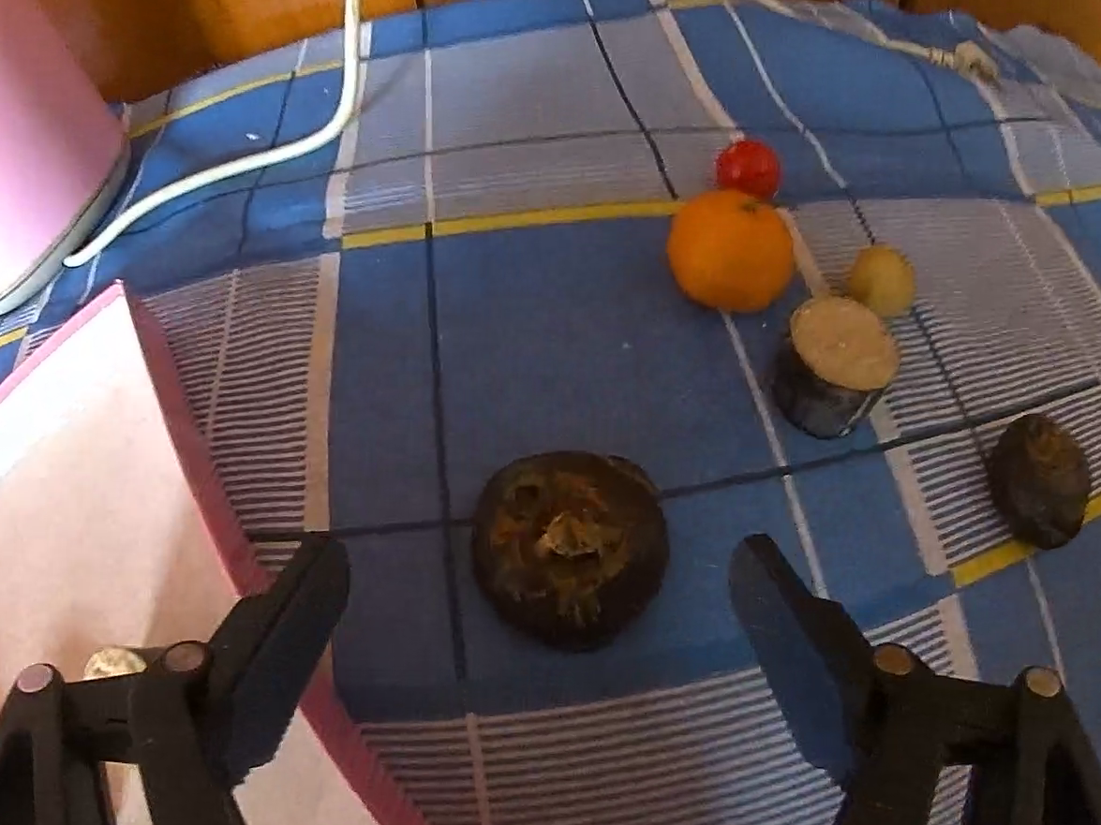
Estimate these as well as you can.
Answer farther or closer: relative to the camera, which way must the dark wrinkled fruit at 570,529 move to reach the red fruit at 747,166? farther
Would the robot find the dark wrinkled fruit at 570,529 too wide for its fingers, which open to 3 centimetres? Yes
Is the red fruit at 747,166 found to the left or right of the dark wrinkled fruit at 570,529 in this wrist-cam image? right
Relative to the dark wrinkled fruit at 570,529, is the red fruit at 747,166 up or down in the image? up
